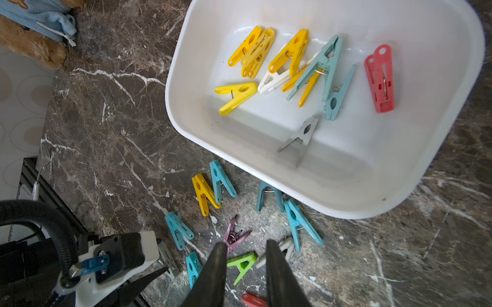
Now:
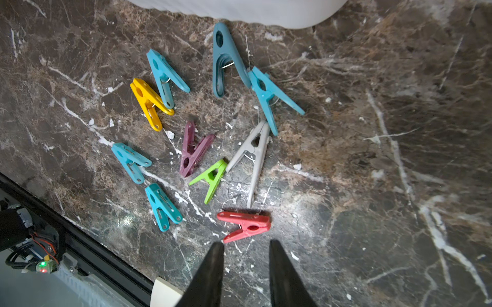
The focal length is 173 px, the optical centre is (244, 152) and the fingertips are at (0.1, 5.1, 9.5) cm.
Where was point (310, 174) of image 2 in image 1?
[322, 287]
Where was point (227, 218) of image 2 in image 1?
[249, 302]
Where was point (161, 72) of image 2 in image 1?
[218, 179]
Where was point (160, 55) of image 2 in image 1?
[219, 165]
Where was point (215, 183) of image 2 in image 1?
[245, 271]
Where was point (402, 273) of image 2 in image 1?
out of view
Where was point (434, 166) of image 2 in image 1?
out of view
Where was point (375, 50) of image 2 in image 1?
[378, 216]
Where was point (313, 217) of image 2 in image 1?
out of view
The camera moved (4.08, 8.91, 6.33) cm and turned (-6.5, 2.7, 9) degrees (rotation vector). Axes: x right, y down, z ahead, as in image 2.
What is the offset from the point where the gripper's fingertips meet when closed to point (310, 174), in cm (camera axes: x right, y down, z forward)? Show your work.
Same point in image 1: (322, 287)
Lens distortion: small, but non-square pixels can throw off triangulation
Depth ~ 15.5 cm
Right of the camera = (x - centre x) * depth / focal length = (310 - 244) * 15.5 / 173 = 5.9 cm
Down from the camera = (y - centre y) * depth / focal length = (174 - 152) * 15.5 / 173 = 2.0 cm
Offset = (right, down, depth) - fingertips = (5.9, 2.0, 15.5) - (0.1, 5.1, 9.5) = (5.8, -3.1, 6.0) cm
Between the fingers? no
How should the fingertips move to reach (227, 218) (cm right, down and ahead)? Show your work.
Same point in image 1: (249, 302)
Lens distortion: small, but non-square pixels can throw off triangulation
Depth ~ 17.6 cm
Right of the camera ~ -1.8 cm
Down from the camera ~ 6.3 cm
Offset = (right, down, depth) - fingertips = (-1.8, 6.3, 17.6) - (0.1, 5.1, 9.5) = (-1.9, 1.2, 8.1) cm
Between the fingers? no
